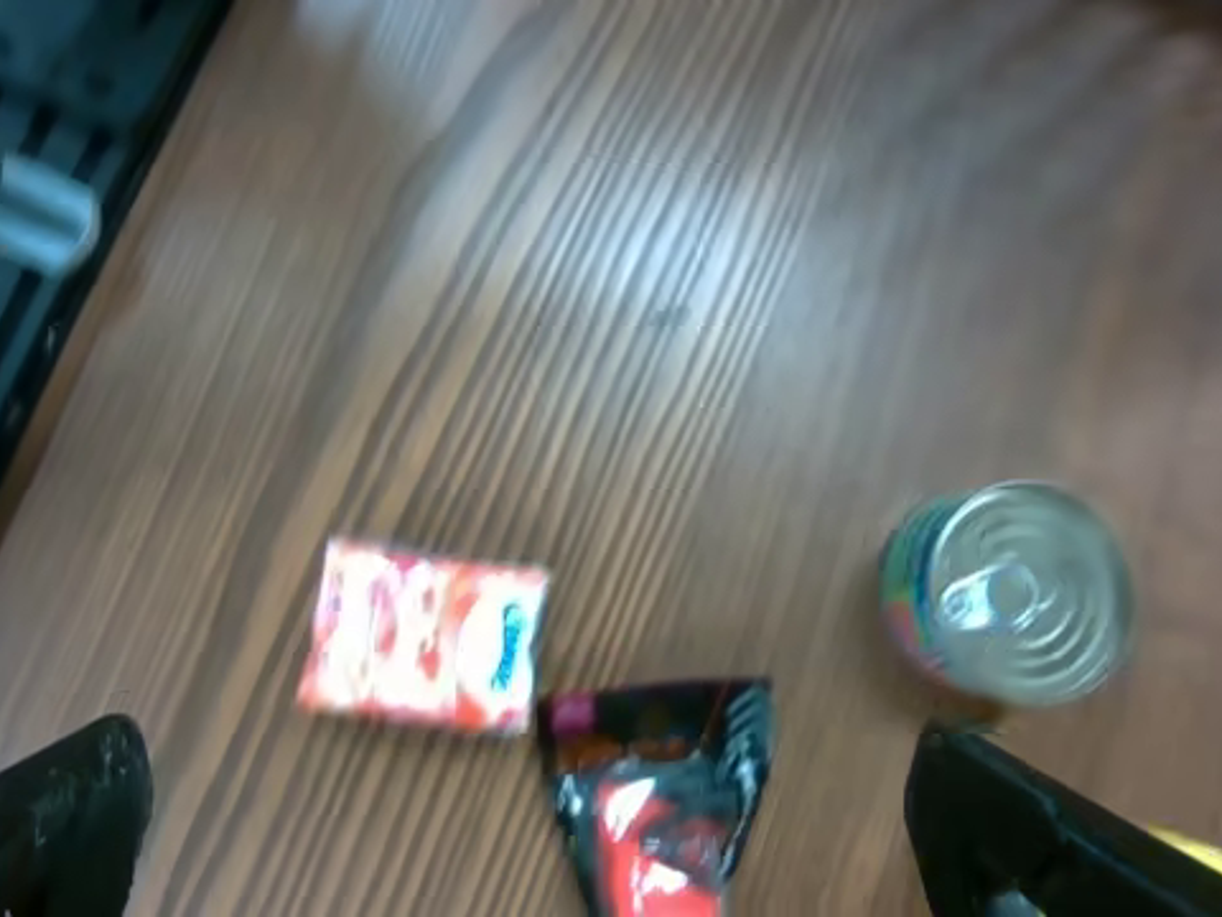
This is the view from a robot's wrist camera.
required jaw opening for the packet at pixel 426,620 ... 2.7 inches
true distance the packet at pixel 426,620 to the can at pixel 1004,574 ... 7.7 inches
